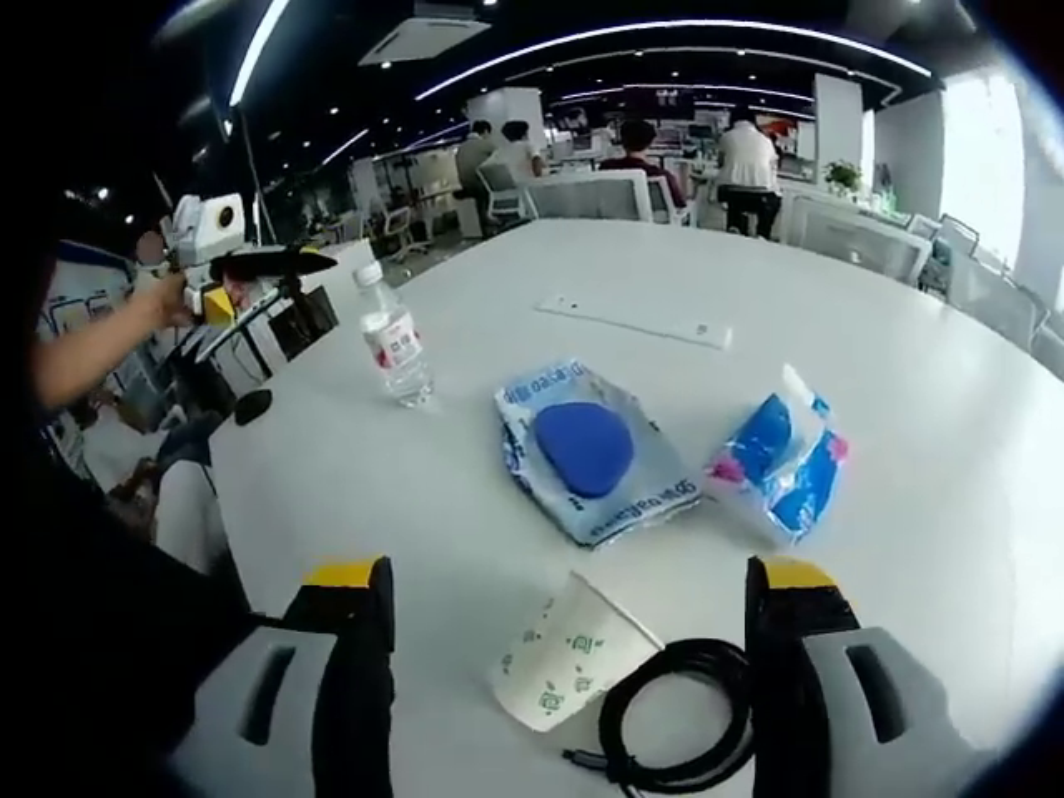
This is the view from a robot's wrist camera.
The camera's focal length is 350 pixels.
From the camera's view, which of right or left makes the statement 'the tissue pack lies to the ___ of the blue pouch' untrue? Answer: Left.
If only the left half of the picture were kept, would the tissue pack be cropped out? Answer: Yes.
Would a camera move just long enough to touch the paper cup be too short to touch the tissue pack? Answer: Yes.
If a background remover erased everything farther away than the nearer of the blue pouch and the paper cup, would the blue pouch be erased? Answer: Yes.
